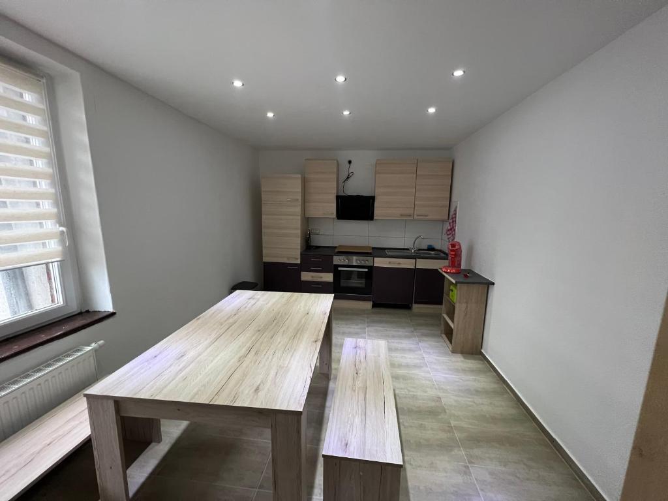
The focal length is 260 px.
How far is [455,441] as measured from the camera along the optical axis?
182 centimetres

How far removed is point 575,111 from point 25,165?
3.48 meters

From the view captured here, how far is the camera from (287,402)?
1038 mm

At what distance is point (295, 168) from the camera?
466 centimetres

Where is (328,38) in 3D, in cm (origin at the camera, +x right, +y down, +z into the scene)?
(-3, -119, 148)

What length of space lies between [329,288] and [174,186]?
8.49 ft

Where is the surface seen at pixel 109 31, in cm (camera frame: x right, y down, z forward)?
(-122, -120, 144)

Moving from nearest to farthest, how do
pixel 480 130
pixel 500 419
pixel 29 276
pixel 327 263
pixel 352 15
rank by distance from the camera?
pixel 352 15 < pixel 29 276 < pixel 500 419 < pixel 480 130 < pixel 327 263

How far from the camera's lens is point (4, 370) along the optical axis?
1.41 meters

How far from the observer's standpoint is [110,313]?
1963 mm

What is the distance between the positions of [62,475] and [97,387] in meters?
1.02

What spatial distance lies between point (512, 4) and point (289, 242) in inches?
143

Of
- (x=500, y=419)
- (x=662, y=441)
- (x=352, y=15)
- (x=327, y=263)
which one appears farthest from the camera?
(x=327, y=263)

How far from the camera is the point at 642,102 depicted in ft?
4.26

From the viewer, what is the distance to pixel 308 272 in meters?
4.32

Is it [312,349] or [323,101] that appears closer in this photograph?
[312,349]

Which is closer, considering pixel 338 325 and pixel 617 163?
pixel 617 163

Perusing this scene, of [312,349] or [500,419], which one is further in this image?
[500,419]

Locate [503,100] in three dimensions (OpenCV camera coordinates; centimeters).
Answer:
(148, -131, 230)

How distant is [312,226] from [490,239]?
2.87 meters

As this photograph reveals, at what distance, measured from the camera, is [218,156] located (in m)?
3.46

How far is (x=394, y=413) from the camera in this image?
4.83ft

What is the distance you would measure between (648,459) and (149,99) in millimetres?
3476
